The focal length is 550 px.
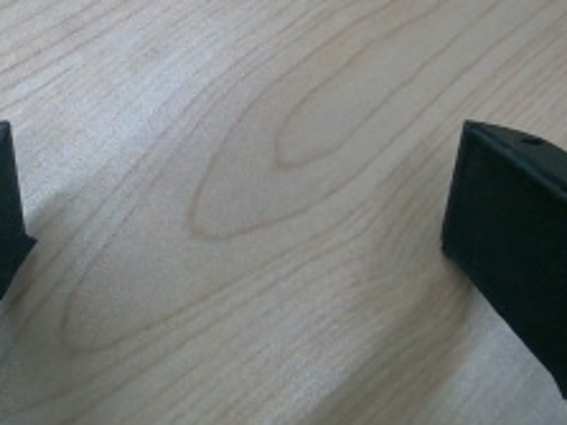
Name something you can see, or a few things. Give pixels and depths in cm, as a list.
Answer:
- desk (199,34): 12.0 cm

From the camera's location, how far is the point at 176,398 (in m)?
0.096

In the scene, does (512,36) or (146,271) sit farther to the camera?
(512,36)

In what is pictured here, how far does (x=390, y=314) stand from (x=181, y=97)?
0.195ft

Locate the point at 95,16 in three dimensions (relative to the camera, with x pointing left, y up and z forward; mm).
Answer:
(42, 44, 118)

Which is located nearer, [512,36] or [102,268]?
[102,268]

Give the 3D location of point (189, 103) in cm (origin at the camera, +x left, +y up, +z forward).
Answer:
(2.0, 2.3, 11.4)

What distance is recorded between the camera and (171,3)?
12.2 cm

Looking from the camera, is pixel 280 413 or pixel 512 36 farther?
pixel 512 36

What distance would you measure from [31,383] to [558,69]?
12.7 centimetres

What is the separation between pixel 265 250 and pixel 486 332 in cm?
4.3

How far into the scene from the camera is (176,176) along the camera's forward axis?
0.109 m

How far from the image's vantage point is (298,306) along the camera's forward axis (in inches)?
4.10

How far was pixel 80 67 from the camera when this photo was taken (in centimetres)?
11.3

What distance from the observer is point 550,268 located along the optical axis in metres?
0.082

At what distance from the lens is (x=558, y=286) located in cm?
8.1

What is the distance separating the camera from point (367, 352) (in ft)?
0.340

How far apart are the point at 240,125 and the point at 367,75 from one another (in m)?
0.031
